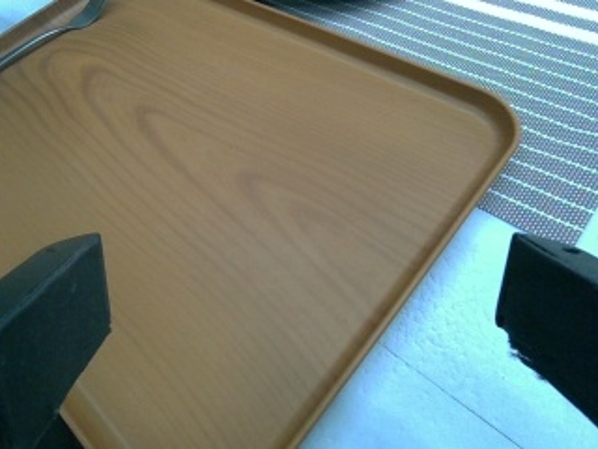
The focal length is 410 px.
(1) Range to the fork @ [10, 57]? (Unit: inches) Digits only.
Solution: 12.5
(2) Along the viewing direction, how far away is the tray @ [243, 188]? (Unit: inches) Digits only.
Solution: 9.1
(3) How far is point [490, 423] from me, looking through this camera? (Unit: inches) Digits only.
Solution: 6.6
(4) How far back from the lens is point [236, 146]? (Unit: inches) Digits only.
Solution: 9.7
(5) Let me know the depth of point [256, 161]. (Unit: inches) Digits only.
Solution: 9.4
